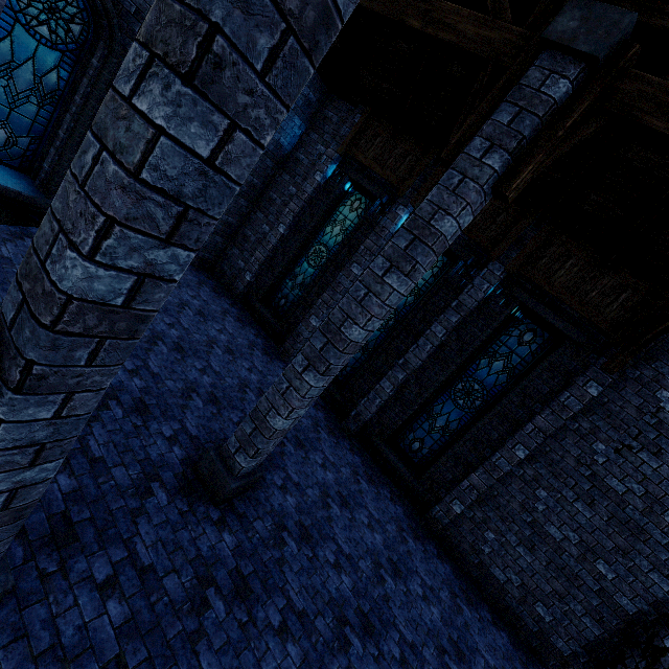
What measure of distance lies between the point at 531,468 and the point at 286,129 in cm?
1129

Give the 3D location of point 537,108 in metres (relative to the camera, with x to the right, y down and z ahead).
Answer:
(2.07, -2.31, 3.41)

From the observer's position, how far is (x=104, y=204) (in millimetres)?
1364

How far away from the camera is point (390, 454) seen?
28.5ft

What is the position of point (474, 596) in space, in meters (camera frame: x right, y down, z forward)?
(3.01, 5.65, 7.22)

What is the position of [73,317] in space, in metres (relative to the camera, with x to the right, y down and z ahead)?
(-1.20, -0.08, 1.54)

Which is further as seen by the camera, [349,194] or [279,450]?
[349,194]

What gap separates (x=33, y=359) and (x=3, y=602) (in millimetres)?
2858

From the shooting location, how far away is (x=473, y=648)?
5984mm

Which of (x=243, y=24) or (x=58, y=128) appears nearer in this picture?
(x=243, y=24)

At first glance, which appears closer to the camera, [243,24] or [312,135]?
[243,24]

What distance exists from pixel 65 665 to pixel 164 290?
3438 mm

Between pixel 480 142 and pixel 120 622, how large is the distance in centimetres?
609

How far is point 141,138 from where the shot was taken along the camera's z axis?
1290 millimetres

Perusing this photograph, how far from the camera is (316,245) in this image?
10.7 meters

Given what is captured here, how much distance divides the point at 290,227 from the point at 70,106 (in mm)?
5743

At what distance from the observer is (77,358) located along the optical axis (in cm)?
170

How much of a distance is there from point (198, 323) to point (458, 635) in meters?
8.52

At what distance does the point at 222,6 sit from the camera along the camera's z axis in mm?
1166

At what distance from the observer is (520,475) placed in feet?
24.0

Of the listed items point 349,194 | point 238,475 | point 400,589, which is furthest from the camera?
point 349,194

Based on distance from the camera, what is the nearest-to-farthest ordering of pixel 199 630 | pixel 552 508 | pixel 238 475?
pixel 199 630 → pixel 238 475 → pixel 552 508

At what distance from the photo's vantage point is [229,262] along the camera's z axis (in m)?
11.8
